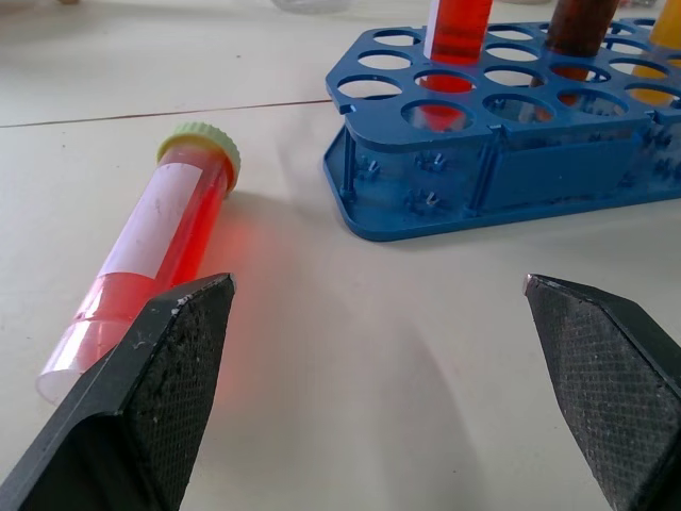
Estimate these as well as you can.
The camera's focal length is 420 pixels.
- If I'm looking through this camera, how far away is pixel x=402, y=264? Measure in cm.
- 16.7 centimeters
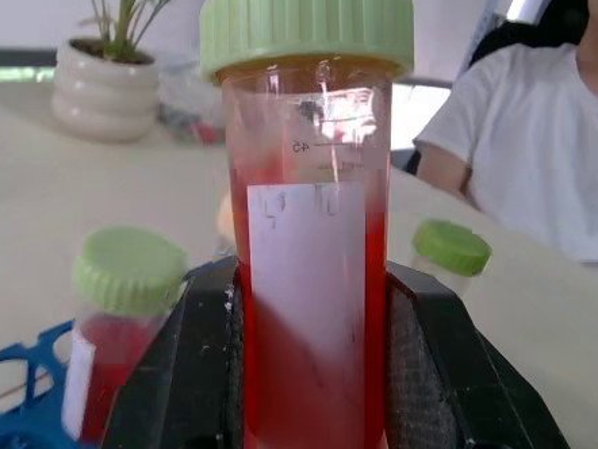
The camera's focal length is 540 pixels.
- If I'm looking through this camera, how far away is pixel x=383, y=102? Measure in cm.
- 8.2 centimeters
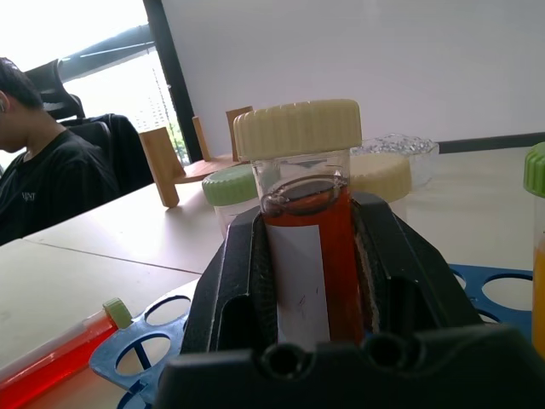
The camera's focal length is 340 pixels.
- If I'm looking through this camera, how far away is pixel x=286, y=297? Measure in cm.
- 8.8 centimeters
